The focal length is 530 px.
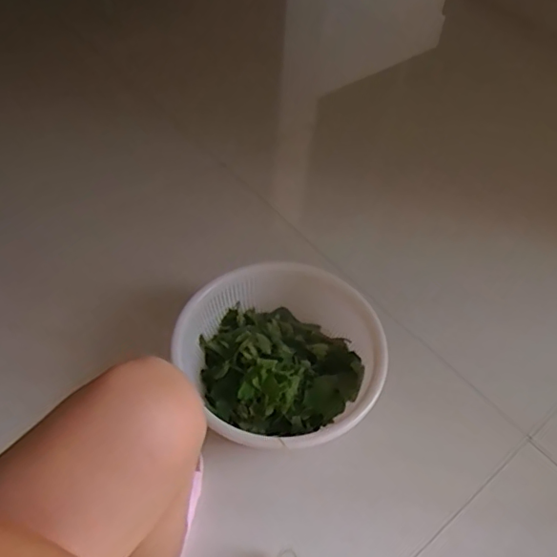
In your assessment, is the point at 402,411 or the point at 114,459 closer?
the point at 114,459

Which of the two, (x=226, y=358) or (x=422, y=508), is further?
(x=226, y=358)

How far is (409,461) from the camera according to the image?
0.763 meters

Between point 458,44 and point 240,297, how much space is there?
1.584m

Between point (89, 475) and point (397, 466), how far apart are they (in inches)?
21.34

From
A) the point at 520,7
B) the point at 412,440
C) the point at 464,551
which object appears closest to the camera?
the point at 464,551

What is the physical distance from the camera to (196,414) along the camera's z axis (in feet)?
1.215

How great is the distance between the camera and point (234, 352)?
80.9 cm

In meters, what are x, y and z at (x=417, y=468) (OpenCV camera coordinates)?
(0.196, 0.269, 0.756)

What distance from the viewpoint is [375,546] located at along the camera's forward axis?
69.3 cm

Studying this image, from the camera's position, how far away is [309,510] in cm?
71.9

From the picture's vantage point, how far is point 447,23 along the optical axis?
1.945 meters

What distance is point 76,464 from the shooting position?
315mm

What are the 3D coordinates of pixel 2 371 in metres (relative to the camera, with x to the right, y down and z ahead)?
(-0.549, 0.185, 1.062)

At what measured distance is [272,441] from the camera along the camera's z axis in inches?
26.22

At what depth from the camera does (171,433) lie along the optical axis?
0.339 metres

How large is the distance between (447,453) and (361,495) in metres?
0.150

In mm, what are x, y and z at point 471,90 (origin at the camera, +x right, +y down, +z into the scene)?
(719, -702, 1990)

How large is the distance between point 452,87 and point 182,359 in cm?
171.6

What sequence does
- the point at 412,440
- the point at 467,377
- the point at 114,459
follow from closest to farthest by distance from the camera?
the point at 114,459
the point at 412,440
the point at 467,377

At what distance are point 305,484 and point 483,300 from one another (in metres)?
0.586

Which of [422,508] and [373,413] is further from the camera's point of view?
[373,413]
